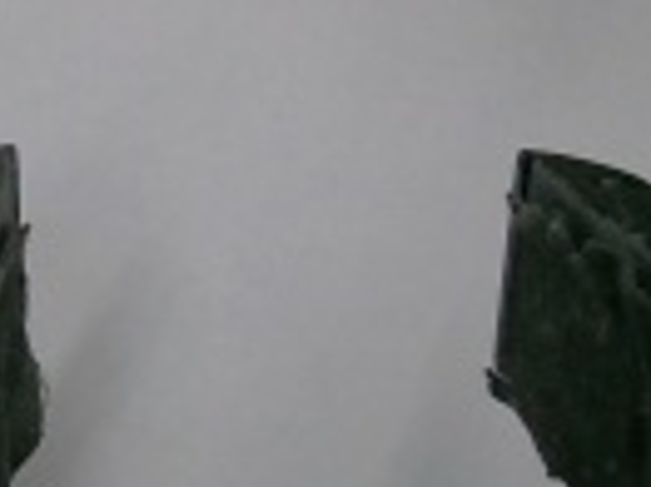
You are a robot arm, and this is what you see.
What's the distance from my viewpoint to the surface at [156, 449]? Answer: 14.8 centimeters
The surface at [414, 236] to the surface at [479, 459], how far? Answer: 3.7 centimeters
Determine the distance from the surface at [265, 236] to the surface at [633, 81]. Answer: 8.8 centimeters
Tell me the distance from the camera to the surface at [265, 236]. Answer: 17.1 centimeters
Give me the range from the camera to the surface at [360, 27]. Answer: 19.8 centimeters
By what amount is the surface at [633, 81] deeper than the surface at [479, 459]? Answer: 5.1 centimeters
How far from the camera would you say the surface at [414, 236] is? Answer: 18.2 centimeters
